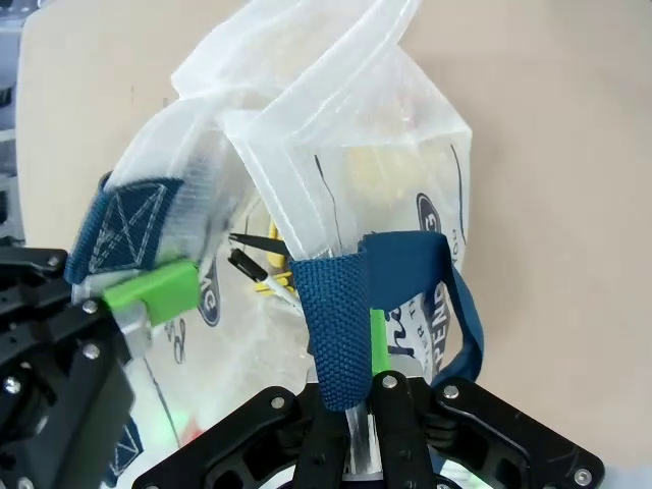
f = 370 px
How far from the camera would you say the navy handle at (x=346, y=307) is? In cm, please. 9.7 cm
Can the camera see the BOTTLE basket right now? No
